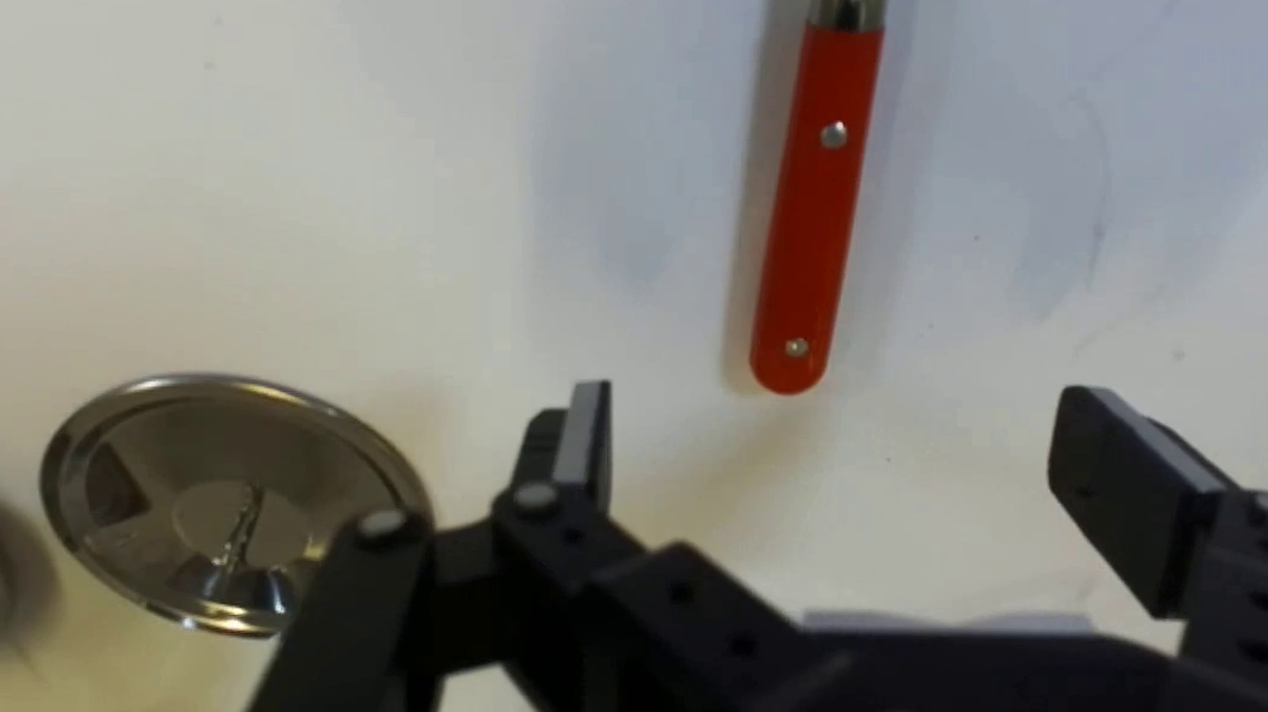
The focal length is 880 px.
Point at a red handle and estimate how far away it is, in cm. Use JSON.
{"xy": [800, 275], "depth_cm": 19.6}
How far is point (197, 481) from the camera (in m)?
0.240
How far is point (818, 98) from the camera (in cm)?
17.4
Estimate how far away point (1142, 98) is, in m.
0.184
